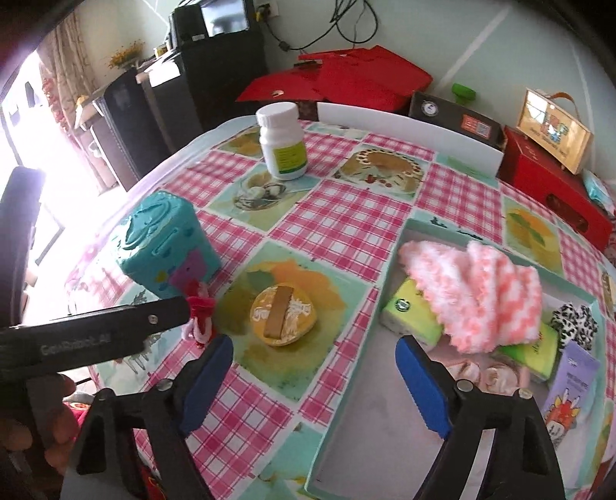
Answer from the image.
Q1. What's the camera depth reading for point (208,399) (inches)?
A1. 3.0 in

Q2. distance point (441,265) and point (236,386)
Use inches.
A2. 6.9 in

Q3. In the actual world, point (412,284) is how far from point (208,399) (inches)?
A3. 5.9 in

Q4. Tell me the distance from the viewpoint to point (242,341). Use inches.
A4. 7.1 in

